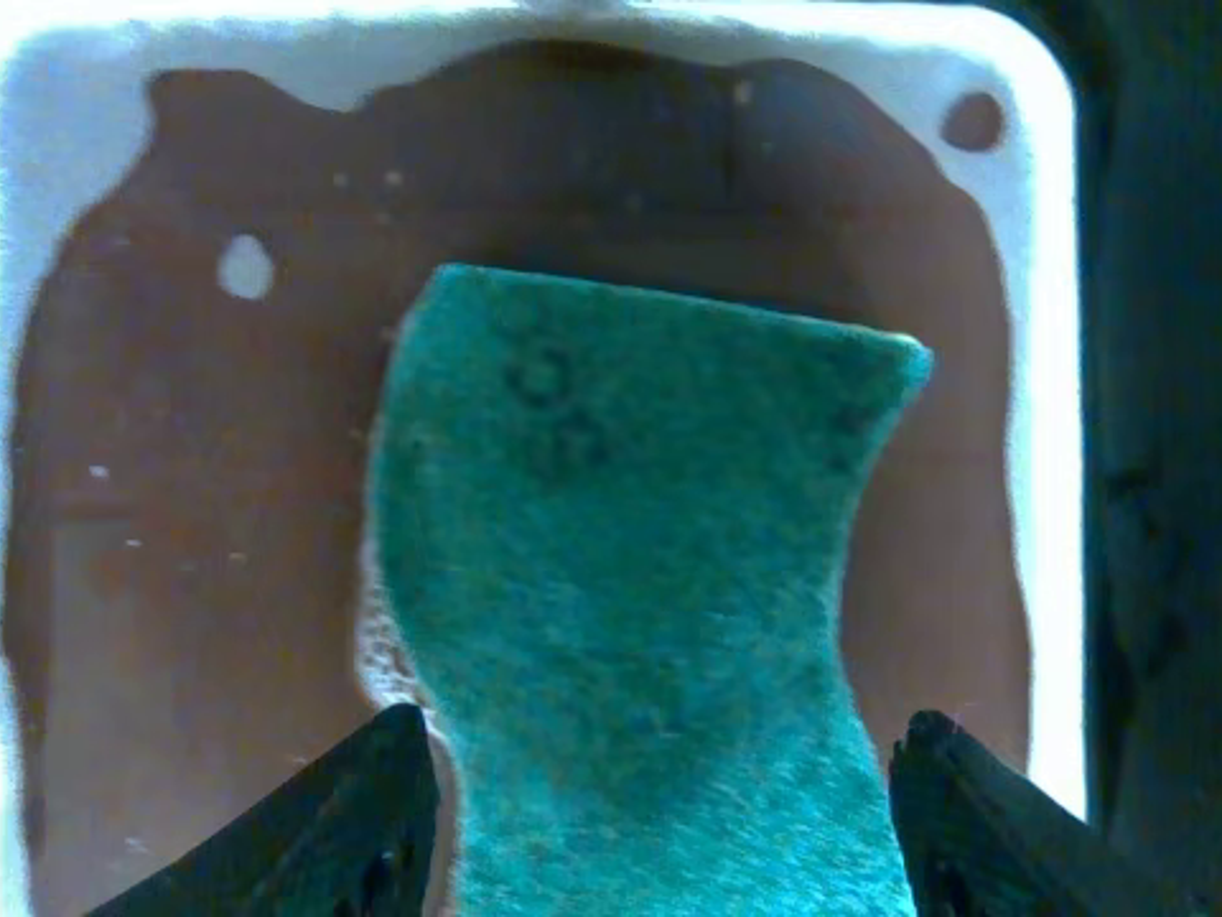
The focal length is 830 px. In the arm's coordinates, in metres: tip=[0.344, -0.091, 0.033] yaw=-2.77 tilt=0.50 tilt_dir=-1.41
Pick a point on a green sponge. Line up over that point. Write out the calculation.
Green sponge: pixel (635, 587)
Where the gripper would land: (646, 723)
Offset right in the image ≈ -0.002 m
Offset up in the image ≈ 0.018 m
Image right, in the arm's axes = (cos(yaw), sin(yaw)) = (cos(-2.77), sin(-2.77)) = (-0.932, -0.363)
Image up, in the arm's axes = (-sin(yaw), cos(yaw)) = (0.363, -0.932)
Move = offset right × image right + offset up × image up = -0.002 × (-0.932, -0.363) + 0.018 × (0.363, -0.932) = (0.008, -0.016) m
Target = tip + move = (0.344, -0.091) + (0.008, -0.016) = (0.352, -0.107) m
Distance to move = √(0.008² + (-0.016)²) = 0.018 m
Lined up before the move (within 0.02 m)? 0.018 < 0.02, so yes
